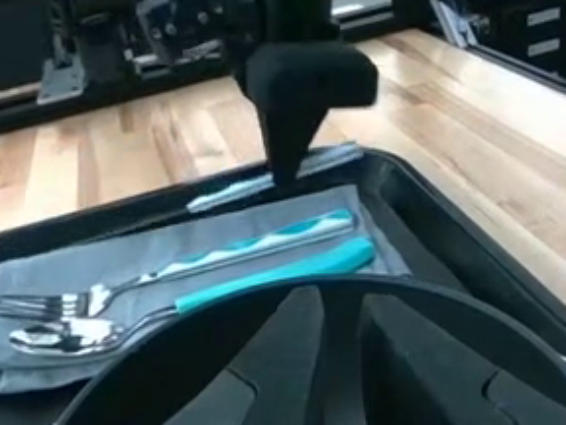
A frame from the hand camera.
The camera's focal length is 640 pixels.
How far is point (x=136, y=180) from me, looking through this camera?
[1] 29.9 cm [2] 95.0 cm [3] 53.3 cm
3

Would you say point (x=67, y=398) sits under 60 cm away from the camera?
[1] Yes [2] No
1

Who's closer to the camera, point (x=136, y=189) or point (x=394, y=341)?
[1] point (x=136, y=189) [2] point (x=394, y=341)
2

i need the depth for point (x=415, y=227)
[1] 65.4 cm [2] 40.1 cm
2

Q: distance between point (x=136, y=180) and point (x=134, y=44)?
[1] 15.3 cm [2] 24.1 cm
2

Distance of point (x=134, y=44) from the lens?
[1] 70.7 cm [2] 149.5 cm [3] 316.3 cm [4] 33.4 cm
1

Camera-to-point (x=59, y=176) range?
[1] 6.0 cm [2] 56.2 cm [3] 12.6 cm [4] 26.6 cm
2

